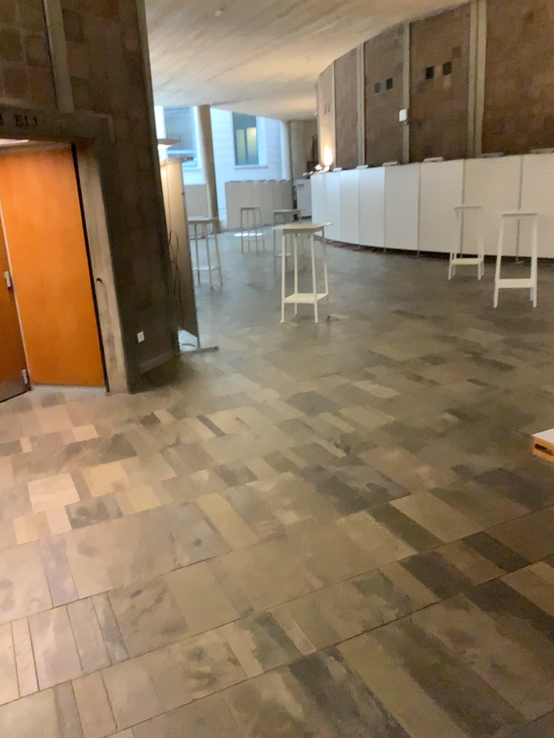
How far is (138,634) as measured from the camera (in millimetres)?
2389

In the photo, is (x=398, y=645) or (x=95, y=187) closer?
(x=398, y=645)

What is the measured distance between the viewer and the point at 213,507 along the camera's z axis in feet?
10.9

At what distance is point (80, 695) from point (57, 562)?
869 mm

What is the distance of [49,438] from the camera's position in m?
4.43

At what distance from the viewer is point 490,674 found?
2098mm

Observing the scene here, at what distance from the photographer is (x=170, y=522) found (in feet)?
10.4

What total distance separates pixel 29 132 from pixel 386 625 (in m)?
3.78

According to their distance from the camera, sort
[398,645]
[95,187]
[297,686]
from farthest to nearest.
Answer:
1. [95,187]
2. [398,645]
3. [297,686]

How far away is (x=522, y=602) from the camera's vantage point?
245cm

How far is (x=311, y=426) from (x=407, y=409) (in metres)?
0.75

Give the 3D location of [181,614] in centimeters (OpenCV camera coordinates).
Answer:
(-38, 102, 249)

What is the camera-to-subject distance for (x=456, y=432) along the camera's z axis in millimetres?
4090

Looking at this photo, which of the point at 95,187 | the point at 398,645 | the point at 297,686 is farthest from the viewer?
the point at 95,187

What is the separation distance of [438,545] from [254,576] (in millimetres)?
870

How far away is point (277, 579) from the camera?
2674mm

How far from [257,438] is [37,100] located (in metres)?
2.92

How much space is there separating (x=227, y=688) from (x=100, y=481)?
185cm

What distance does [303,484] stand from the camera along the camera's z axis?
352cm

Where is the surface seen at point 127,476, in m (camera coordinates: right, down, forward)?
(-0.90, 0.70, 3.74)

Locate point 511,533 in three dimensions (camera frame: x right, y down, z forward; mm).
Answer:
(1106, 812, 2900)

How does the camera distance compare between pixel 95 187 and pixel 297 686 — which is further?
pixel 95 187
